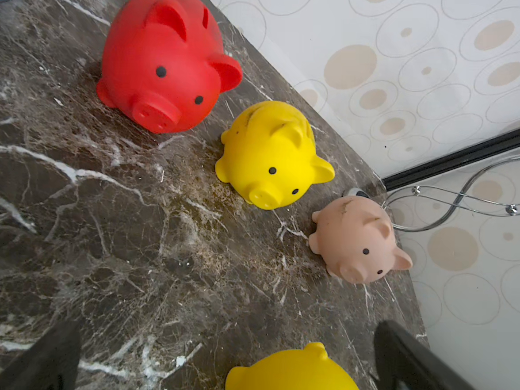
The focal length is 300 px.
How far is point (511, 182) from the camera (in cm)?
72.1
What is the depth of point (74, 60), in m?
0.26
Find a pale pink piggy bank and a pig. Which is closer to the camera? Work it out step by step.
Pale pink piggy bank: pixel (353, 239), depth ~ 38.3 cm
Pig: pixel (270, 165), depth ~ 29.0 cm
Depths: 29.0 < 38.3
Closer: pig
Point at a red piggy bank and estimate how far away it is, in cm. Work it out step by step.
Location: (167, 71)
Opposite edges: (118, 107), (211, 14)
Size in the image = sqrt((211 - 118)**2 + (107 - 14)**2) = 132 px
True size ~ 10.3 cm
Distance = focal length * true size / size in the image = 300 * 10.3 / 132 = 23.4 cm
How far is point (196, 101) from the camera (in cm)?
23.6
